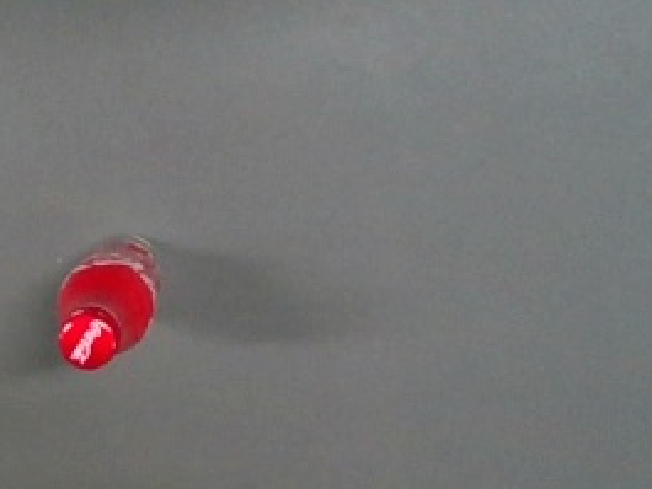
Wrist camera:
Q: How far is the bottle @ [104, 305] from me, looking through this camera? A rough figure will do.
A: Its depth is about 45 cm.
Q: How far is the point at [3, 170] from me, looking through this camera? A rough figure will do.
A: Its depth is about 58 cm.
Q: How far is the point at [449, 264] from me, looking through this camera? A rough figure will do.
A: Its depth is about 63 cm.
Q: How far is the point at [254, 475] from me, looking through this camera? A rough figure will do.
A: Its depth is about 63 cm.
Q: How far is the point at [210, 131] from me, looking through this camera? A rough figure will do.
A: Its depth is about 60 cm.
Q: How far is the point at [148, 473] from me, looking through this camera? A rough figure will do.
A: Its depth is about 62 cm.
